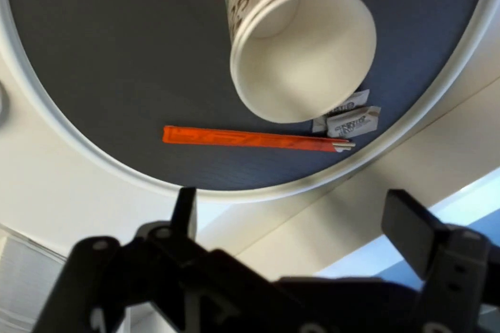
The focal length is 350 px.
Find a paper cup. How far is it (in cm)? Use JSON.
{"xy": [313, 75], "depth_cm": 24.5}
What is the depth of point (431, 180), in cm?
43.7
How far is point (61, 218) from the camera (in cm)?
48.1
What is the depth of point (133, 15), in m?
0.296
